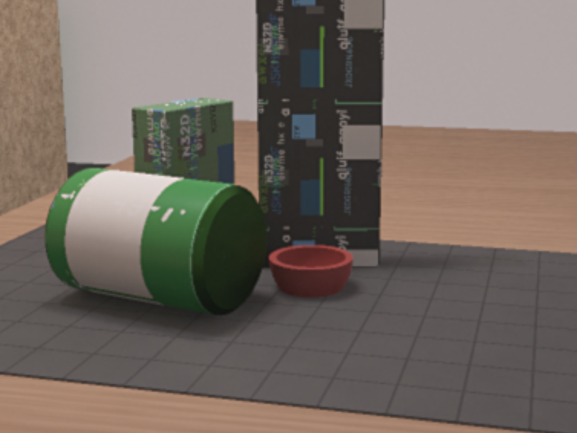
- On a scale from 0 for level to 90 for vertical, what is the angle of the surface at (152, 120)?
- 90°
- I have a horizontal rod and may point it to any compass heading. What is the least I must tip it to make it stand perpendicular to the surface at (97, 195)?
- 52°
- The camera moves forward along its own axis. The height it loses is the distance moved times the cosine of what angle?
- 76°
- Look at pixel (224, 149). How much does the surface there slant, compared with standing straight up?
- 0°
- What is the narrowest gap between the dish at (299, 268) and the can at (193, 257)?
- 0.8 cm
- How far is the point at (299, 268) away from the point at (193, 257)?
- 8.0 cm
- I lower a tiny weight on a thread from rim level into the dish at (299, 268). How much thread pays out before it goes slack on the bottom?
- 1.8 cm
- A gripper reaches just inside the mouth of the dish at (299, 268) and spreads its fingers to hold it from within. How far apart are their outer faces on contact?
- 4.3 cm
